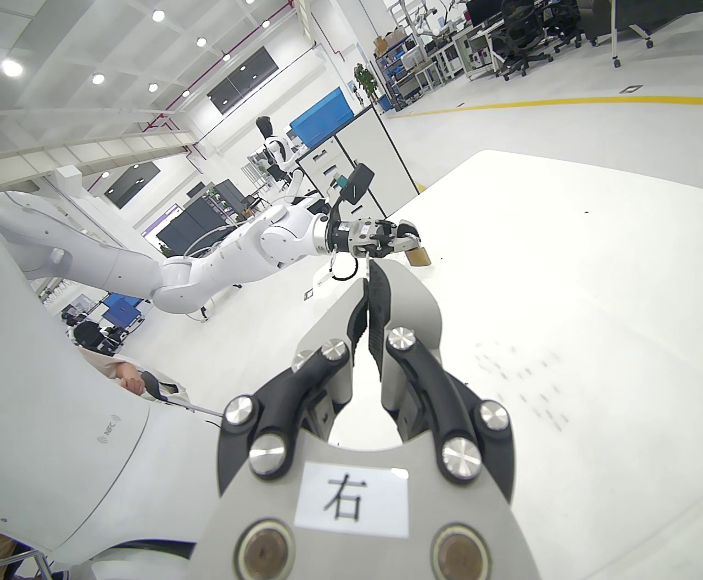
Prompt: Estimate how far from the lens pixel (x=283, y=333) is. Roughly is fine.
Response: 2.26m

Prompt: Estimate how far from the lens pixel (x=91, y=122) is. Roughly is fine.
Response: 4.23m

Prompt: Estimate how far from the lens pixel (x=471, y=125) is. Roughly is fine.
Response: 3.13m

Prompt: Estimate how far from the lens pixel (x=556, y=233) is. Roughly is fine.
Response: 0.37m

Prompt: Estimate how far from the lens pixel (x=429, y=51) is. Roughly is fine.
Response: 5.11m

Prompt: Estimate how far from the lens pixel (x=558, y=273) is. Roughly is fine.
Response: 0.32m

